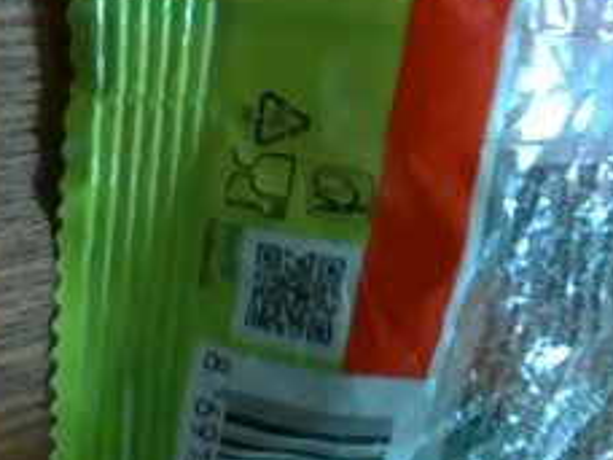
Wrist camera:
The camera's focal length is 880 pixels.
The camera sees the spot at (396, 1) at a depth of 8.2 cm.
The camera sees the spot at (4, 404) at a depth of 8.3 cm.
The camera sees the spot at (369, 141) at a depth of 8.6 cm.
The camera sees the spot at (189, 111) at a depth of 8.2 cm.
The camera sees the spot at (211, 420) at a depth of 9.1 cm.
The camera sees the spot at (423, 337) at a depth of 9.4 cm.
